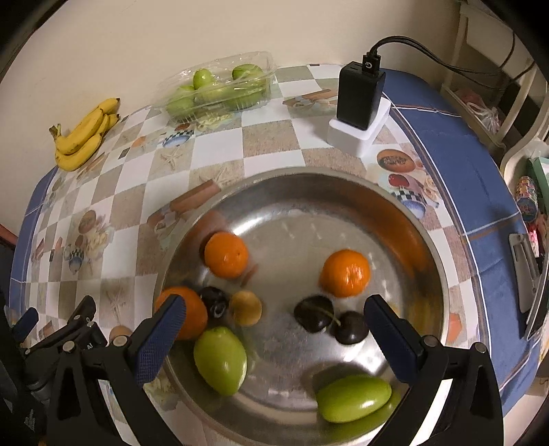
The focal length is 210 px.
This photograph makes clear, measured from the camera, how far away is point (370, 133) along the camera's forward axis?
0.626ft

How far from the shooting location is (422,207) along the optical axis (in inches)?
7.15

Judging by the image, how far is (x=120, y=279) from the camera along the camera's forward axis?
0.190m

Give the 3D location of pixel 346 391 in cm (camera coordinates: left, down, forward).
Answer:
(-4.9, 10.6, 10.8)

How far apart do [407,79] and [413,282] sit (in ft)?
1.459

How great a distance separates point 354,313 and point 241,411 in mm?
120

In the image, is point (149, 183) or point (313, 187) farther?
point (149, 183)

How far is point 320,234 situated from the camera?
18.2 centimetres

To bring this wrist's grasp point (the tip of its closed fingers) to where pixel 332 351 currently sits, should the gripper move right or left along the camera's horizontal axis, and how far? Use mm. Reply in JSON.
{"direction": "right", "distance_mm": 46}

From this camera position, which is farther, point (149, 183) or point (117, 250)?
point (149, 183)

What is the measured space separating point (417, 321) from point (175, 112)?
393 mm

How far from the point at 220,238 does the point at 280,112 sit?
0.668ft

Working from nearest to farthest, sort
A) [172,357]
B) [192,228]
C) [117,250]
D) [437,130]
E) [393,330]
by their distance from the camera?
[393,330] → [172,357] → [192,228] → [117,250] → [437,130]

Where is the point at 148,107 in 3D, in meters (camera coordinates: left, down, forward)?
(0.274, -0.282, 0.335)

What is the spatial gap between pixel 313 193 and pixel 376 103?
0.124 metres

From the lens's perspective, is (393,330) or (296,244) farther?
(296,244)

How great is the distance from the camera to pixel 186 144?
251 millimetres

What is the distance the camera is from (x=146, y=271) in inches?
7.48

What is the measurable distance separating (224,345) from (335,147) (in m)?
0.229

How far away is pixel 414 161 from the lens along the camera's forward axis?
206 millimetres

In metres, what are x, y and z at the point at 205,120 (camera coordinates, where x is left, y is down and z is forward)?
(0.103, -0.173, 0.270)

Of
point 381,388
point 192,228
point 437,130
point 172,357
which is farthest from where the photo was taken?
point 437,130

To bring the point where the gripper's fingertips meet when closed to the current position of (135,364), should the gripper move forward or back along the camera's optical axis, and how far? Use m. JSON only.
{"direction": "back", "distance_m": 0.075}

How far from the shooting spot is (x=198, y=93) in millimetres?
221

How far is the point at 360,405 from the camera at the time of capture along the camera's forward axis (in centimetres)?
9.9

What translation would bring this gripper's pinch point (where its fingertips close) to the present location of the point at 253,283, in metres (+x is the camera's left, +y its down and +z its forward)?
(0.018, 0.003, 0.045)

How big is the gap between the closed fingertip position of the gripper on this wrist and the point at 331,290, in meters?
0.044
